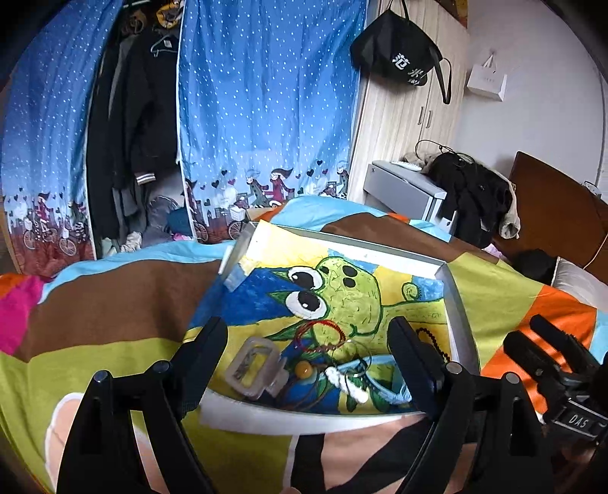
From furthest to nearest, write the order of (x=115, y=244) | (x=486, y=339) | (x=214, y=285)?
(x=115, y=244) → (x=486, y=339) → (x=214, y=285)

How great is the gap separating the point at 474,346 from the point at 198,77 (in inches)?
37.49

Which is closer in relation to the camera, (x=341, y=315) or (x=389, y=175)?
(x=341, y=315)

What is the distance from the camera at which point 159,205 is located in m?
1.059

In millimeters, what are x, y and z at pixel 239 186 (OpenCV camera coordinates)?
(-242, -259, 813)

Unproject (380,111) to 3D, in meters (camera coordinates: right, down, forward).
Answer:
(0.324, -0.627, 0.832)

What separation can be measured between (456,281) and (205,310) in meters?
0.443

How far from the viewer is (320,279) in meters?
0.334

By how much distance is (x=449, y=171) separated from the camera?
0.710 m

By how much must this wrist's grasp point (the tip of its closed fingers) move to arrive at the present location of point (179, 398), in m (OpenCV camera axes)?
(-0.043, 0.015, -0.069)

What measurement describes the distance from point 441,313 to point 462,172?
25.83 inches

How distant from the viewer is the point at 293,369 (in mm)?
227

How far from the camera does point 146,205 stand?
102.2cm

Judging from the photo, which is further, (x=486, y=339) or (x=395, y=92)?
(x=395, y=92)

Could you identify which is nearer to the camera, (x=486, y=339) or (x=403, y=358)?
(x=403, y=358)

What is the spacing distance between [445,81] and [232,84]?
736 mm

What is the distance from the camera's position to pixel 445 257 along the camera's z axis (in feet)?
1.470

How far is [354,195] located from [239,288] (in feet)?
2.881

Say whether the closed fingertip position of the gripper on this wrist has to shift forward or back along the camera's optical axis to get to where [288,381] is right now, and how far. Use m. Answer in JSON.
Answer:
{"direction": "forward", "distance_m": 0.088}

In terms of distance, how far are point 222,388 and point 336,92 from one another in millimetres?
875

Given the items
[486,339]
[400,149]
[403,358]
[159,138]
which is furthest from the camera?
[400,149]

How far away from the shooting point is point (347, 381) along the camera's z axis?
0.217 metres

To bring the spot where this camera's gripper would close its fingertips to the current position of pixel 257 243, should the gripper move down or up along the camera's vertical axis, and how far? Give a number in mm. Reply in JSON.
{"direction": "up", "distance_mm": 53}

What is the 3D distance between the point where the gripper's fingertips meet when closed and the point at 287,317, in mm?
157

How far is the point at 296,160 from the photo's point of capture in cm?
77.9

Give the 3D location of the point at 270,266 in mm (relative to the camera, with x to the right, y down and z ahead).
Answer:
(-50, 15, 334)

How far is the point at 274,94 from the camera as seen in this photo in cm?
66.1
